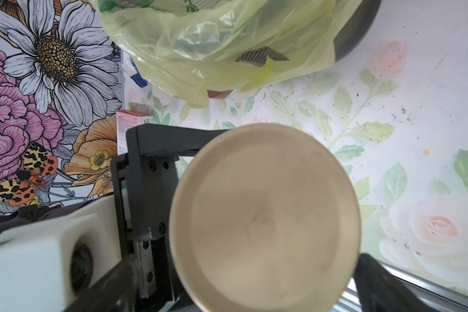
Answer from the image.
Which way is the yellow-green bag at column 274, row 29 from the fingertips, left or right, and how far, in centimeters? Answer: 1.4 centimeters to the right, roughly.
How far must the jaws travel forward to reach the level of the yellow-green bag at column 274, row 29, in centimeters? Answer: Close to 6.2 centimeters.
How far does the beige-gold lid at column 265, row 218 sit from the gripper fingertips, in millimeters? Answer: Approximately 20 millimeters.
